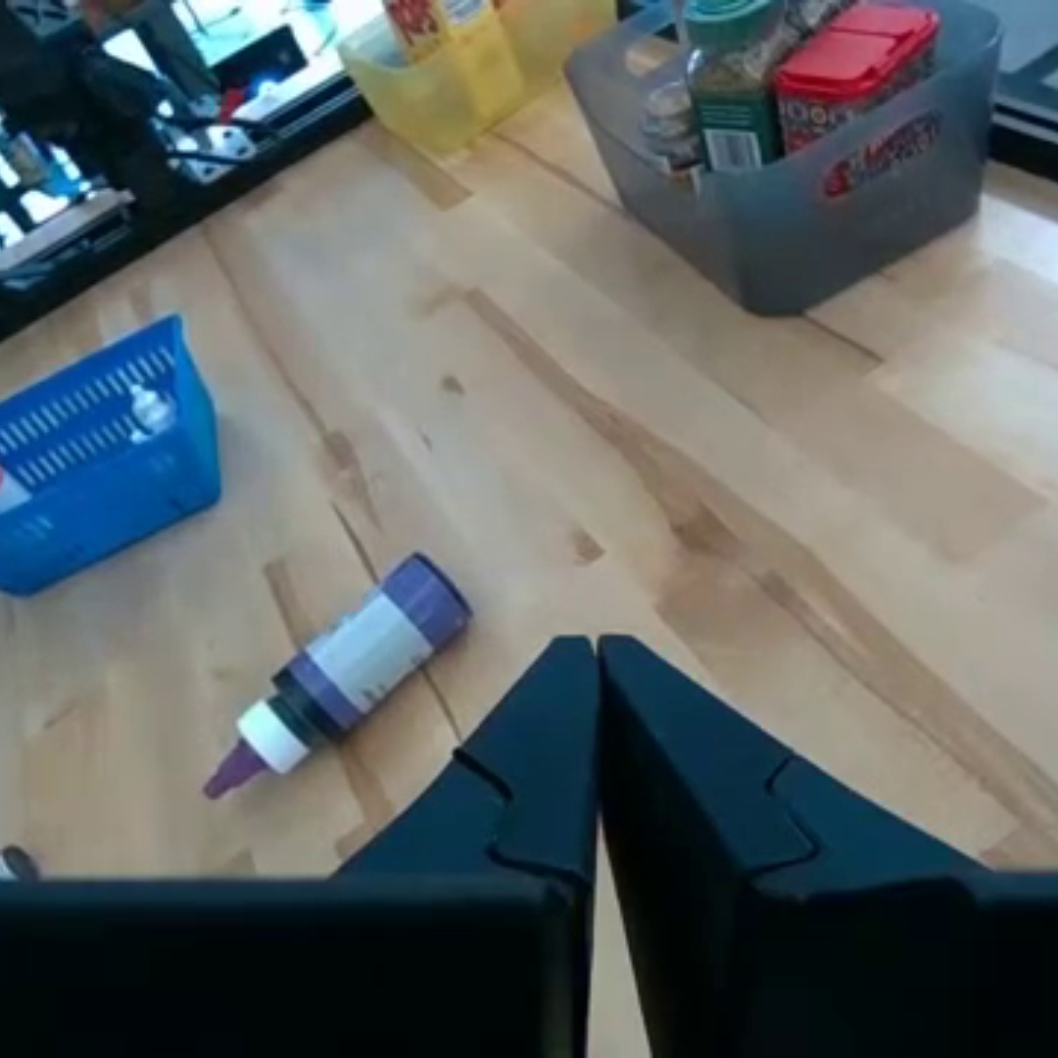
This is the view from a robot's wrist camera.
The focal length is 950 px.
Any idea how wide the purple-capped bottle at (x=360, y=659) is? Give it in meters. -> about 0.034 meters
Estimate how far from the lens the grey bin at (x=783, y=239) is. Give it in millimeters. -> about 403 millimeters
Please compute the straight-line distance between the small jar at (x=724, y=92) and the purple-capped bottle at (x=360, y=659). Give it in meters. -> about 0.302 meters
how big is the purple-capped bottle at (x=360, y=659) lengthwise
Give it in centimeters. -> about 12.1 centimeters
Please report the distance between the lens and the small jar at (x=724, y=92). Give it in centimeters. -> about 43.3 centimeters
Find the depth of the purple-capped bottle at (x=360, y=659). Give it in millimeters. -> about 356 millimeters
